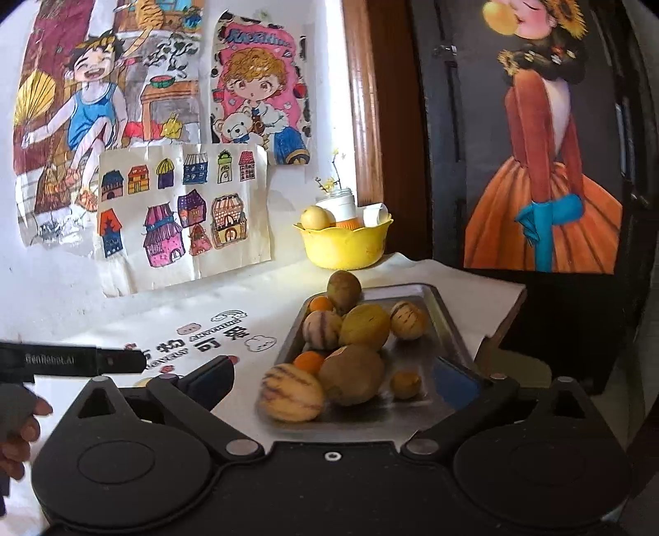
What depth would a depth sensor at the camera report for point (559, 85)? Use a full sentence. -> The range from the camera to point (559, 85) is 0.600m.
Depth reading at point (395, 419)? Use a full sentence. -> The distance from the camera to point (395, 419) is 0.236m.
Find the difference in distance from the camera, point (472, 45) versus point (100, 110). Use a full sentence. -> The additional distance from the camera to point (472, 45), beyond point (100, 110), is 0.291m.
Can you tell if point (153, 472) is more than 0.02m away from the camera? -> Yes
